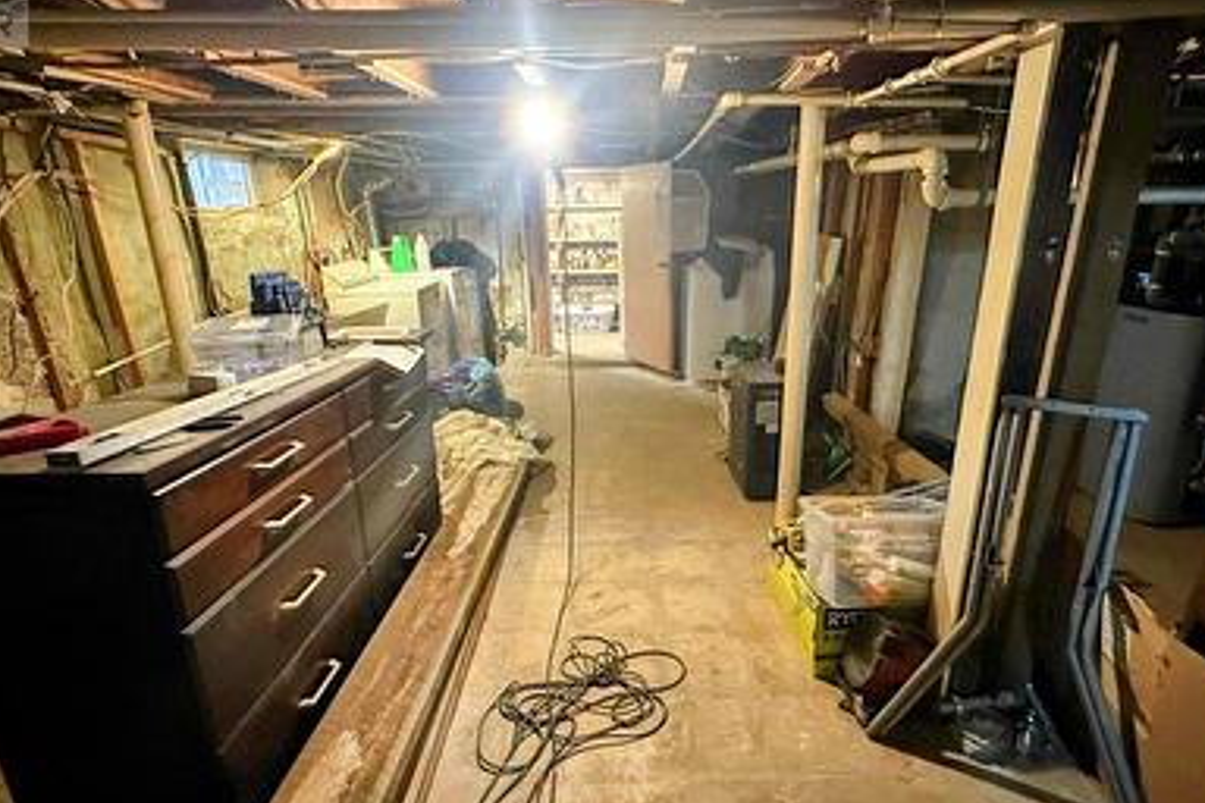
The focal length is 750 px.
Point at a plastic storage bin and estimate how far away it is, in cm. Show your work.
Location: (873, 547)
Edges: (804, 559), (939, 534)
Size in pixels = sqrt((939 - 804)^2 + (559 - 534)^2) = 137 px
Actual size ≈ 49.1 cm
Distance = focal length * actual size / size in pixels = 750 * 49.1 / 137 = 268.8 cm
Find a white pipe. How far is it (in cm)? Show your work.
Location: (801, 308)
Edges: (782, 525), (814, 105)
Size in pixels = sqrt((814 - 782)^2 + (525 - 105)^2) = 421 px
Actual size ≈ 195.9 cm
Distance = focal length * actual size / size in pixels = 750 * 195.9 / 421 = 349.0 cm
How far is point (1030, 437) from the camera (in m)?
2.278
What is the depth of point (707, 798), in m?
2.265
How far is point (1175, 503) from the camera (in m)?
2.910
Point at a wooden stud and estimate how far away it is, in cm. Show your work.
Location: (1084, 283)
Edges: (1021, 666), (1140, 26)
Size in pixels = sqrt((1140 - 1021)^2 + (666 - 26)^2) = 651 px
Actual size ≈ 185.3 cm
Distance = focal length * actual size / size in pixels = 750 * 185.3 / 651 = 213.5 cm
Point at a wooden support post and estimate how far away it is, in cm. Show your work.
Location: (996, 293)
Edges: (939, 632), (1052, 36)
Size in pixels = sqrt((1052 - 939)^2 + (632 - 36)^2) = 607 px
Actual size ≈ 177.7 cm
Distance = focal length * actual size / size in pixels = 750 * 177.7 / 607 = 219.6 cm
